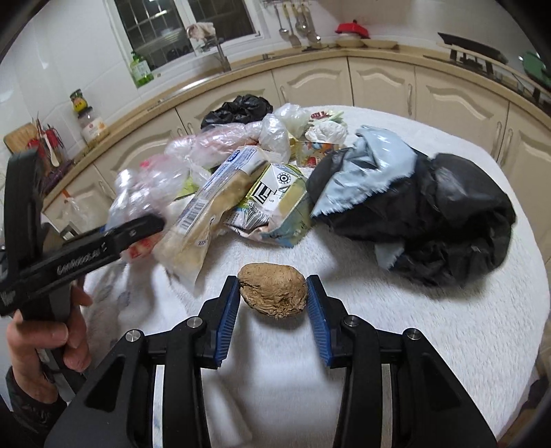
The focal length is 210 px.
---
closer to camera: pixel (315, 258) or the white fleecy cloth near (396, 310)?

the white fleecy cloth near (396, 310)

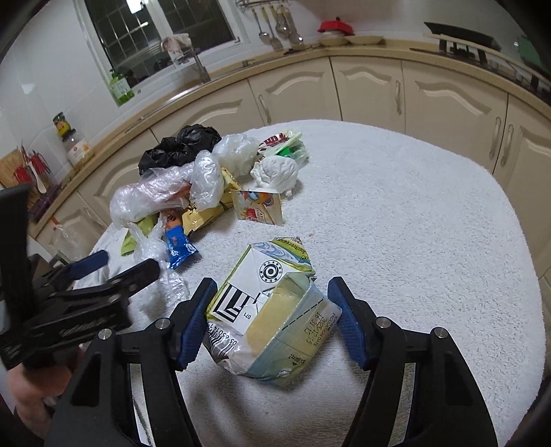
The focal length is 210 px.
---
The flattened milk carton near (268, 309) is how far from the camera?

8.6 cm

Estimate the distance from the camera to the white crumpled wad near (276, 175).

18.3 cm

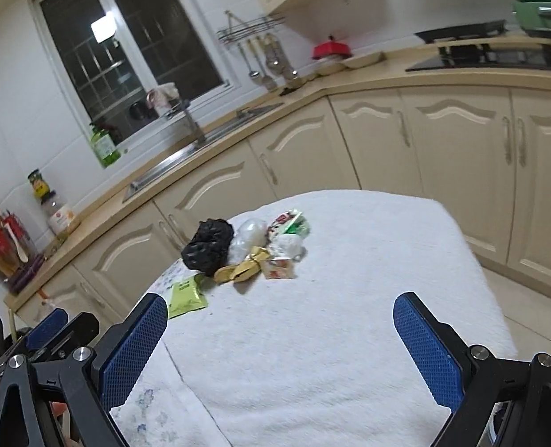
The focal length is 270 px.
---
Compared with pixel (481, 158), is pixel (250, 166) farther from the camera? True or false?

true

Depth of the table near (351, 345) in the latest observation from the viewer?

24.0 cm

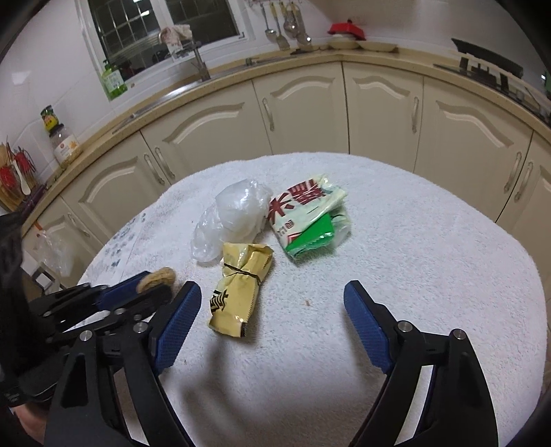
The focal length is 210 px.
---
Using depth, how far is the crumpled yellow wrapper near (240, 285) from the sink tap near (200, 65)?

113.3 cm

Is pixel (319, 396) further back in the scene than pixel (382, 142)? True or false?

false

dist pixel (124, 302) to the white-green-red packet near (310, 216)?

14.6 cm

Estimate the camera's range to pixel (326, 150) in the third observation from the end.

23.1 cm

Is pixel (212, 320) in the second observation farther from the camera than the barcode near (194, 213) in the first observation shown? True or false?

false

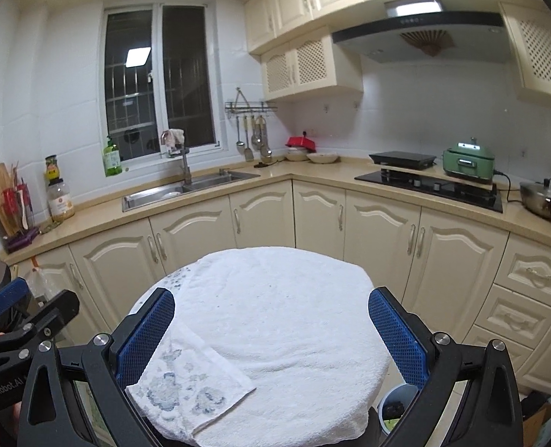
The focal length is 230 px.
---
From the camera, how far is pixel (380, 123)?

137.1 cm

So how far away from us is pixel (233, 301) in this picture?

48.8 cm

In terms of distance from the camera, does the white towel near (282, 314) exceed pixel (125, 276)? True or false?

false

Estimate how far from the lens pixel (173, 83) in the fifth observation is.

139.6 cm

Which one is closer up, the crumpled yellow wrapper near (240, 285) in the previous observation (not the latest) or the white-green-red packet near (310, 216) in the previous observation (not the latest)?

the crumpled yellow wrapper

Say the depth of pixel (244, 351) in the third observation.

28.8 cm

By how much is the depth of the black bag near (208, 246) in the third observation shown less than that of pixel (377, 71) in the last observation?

81.9 cm

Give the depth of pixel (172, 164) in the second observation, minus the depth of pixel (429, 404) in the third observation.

6.8 cm

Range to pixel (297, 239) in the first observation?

16.1 cm

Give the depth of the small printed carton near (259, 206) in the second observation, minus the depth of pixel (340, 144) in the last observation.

-150.8 cm

